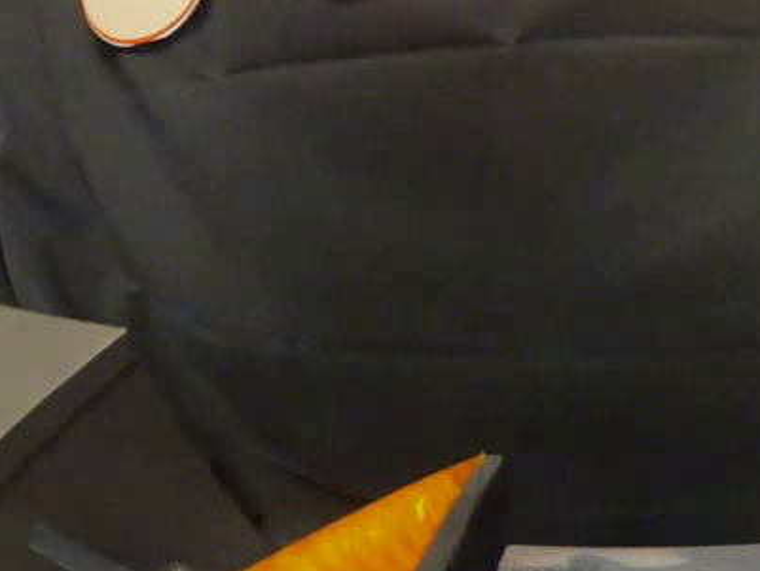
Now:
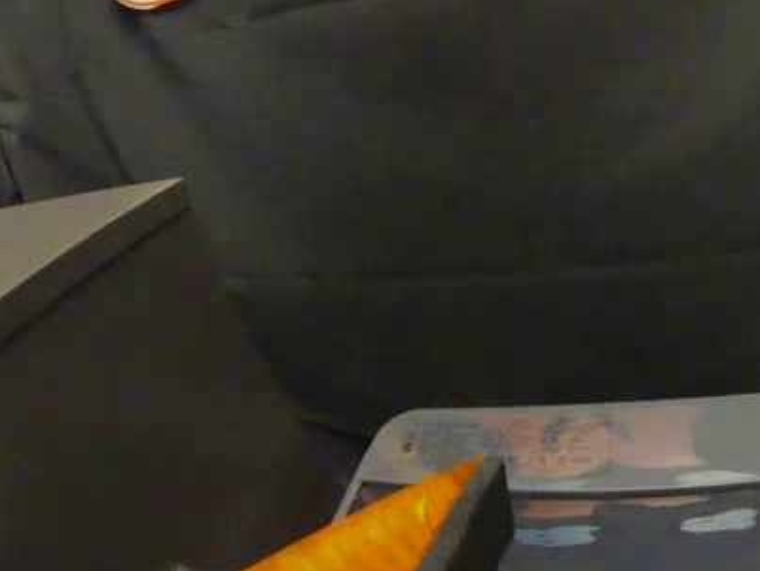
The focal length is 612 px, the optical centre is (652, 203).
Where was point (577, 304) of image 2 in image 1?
[563, 393]
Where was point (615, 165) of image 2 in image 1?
[611, 259]
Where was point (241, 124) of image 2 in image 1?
[220, 182]
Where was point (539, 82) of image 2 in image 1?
[534, 167]
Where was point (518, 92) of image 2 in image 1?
[512, 176]
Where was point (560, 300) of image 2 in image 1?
[546, 388]
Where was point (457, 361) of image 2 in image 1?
[437, 437]
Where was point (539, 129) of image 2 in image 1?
[532, 217]
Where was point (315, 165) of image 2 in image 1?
[295, 234]
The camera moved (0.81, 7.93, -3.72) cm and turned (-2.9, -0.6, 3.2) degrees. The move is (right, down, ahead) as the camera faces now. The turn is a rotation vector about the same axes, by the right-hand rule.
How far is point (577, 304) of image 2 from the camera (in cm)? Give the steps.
In image 1: (563, 393)
Lens distortion: too large to triangulate
Estimated depth ≈ 69.4 cm
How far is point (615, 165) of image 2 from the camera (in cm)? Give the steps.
In image 1: (611, 259)
Lens distortion: too large to triangulate
Estimated depth ≈ 63.6 cm
